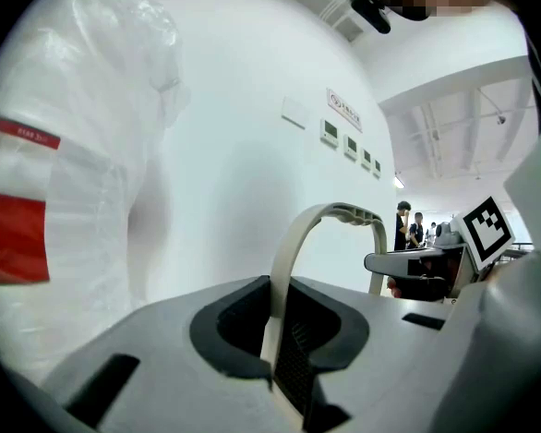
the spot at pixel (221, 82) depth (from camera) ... 25.4 cm
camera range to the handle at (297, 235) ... 9.9 cm
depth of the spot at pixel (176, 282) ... 23.6 cm
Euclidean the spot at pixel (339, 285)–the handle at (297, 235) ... 49.2 cm
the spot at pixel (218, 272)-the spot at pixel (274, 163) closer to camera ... the spot at pixel (218, 272)
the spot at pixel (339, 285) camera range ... 45.8 cm
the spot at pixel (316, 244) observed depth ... 40.2 cm
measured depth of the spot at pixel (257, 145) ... 31.0 cm
